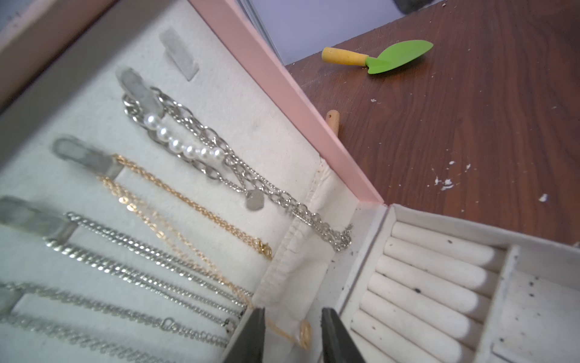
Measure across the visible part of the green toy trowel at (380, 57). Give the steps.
Physical size ≈ 16.7 cm
Edges: (329, 62), (422, 54)
Apparent size = √((422 - 329)² + (62 - 54)²) = 93 px
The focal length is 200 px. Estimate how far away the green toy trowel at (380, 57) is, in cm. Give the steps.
Depth = focal length · physical size / apparent size = 200 · 16.7 / 93 = 35.9 cm
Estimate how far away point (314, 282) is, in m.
0.183
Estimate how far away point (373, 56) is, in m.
0.387
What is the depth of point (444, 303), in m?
0.153
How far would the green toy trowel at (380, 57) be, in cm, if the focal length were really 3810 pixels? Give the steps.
Depth = focal length · physical size / apparent size = 3810 · 16.7 / 93 = 684.2 cm
